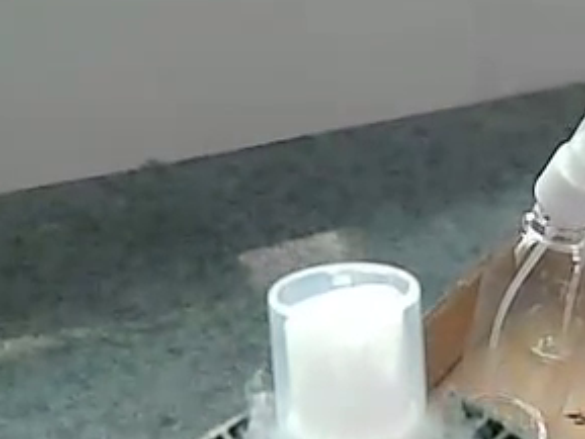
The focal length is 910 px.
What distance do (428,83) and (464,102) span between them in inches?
1.54

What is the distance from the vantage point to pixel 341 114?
63.9 cm

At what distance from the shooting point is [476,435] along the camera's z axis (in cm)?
11.7

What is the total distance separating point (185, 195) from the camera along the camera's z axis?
0.580 meters

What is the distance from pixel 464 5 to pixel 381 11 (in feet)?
0.207

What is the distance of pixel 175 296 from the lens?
499mm

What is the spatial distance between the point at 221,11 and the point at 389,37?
0.396ft

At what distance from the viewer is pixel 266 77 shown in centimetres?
60.1

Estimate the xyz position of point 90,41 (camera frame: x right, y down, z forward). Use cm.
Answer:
(-11.6, -10.2, 54.4)

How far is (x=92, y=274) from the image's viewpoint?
0.513 m

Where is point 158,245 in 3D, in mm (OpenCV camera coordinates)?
(-78, 16, 537)

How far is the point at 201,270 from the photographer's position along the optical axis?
518 millimetres

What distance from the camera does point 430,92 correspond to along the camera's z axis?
0.659 m

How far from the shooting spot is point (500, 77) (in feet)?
2.219

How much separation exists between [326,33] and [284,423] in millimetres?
506

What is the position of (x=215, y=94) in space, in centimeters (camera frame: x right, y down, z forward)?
(-4.9, -8.0, 59.4)
